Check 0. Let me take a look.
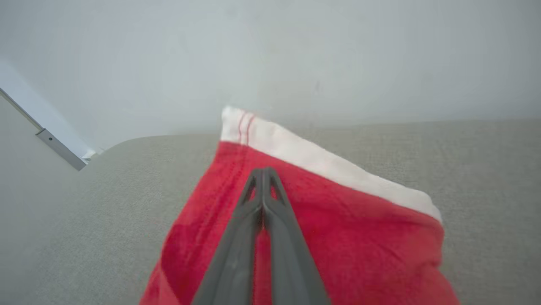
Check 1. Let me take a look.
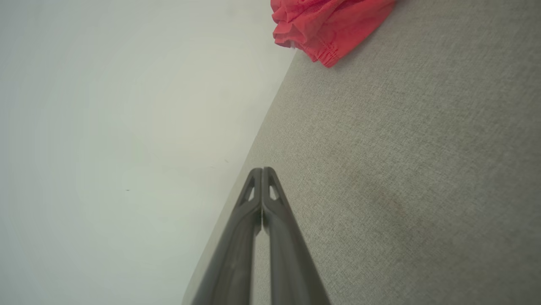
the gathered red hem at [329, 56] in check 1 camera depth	21.0 cm
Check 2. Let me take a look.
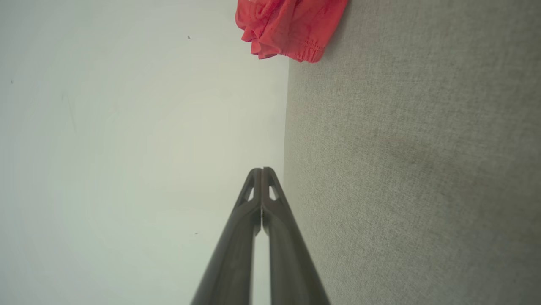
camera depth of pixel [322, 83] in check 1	25.4 cm
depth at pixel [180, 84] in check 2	46.0 cm
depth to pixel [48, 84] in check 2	40.6 cm
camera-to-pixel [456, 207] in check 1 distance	10.4 cm
